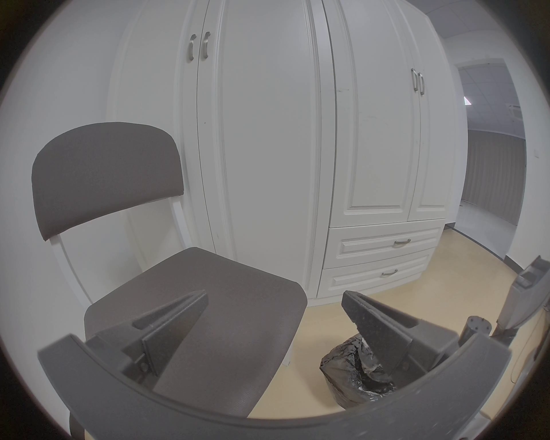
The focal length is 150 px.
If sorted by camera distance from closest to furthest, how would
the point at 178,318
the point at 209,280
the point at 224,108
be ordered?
the point at 178,318 < the point at 209,280 < the point at 224,108

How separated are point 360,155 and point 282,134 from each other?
25.8cm

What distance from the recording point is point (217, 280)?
28.7cm

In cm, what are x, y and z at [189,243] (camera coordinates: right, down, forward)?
(-26.6, 7.4, 42.2)

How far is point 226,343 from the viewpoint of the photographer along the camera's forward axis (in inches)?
6.59

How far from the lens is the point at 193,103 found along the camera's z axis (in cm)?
31.6

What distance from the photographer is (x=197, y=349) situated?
15.2 cm

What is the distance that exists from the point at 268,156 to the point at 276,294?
34.5 cm

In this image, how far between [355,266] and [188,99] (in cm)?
84.9

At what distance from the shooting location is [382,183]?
449 millimetres

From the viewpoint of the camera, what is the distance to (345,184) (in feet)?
1.451

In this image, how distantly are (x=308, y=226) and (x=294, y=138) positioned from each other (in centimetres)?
27.5

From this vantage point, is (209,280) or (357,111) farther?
(357,111)

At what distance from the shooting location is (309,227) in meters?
0.489

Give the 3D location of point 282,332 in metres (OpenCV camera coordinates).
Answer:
(0.012, 0.167, 0.188)

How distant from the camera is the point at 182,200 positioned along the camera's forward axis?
418 millimetres

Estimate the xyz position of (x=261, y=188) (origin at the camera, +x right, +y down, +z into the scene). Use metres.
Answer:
(-0.039, -0.095, 0.428)

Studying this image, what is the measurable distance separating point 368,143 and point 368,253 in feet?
1.407

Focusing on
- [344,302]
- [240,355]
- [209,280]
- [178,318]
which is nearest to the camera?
[178,318]

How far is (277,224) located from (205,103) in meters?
0.421

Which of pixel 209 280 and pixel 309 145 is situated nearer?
pixel 209 280

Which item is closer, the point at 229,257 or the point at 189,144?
the point at 189,144

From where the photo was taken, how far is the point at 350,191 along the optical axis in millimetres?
452
